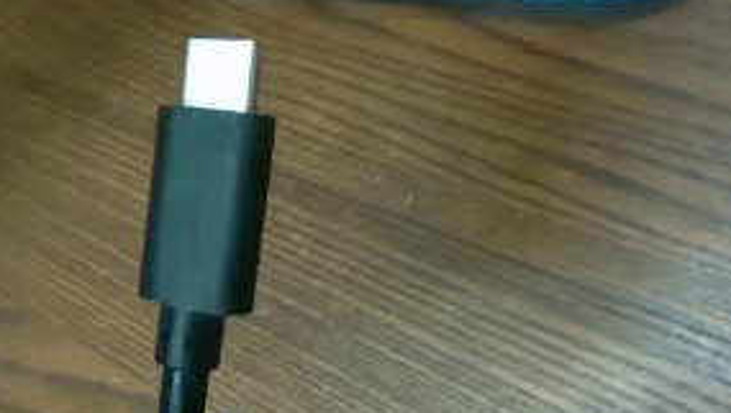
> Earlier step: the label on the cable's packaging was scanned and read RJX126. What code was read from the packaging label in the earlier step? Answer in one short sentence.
The code read from the label was RJX126.
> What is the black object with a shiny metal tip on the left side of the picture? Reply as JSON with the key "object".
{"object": "USB-C cable connector"}
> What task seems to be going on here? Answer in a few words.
Possibly picking up or plugging in a cable
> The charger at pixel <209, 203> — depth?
Roughly 3.1 in
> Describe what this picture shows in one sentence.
A black cable with a silver metal connector is seen against a brown wood-grain surface, with part of a dark blue object at the top edge.
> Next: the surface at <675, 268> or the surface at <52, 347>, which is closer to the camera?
The surface at <675, 268>
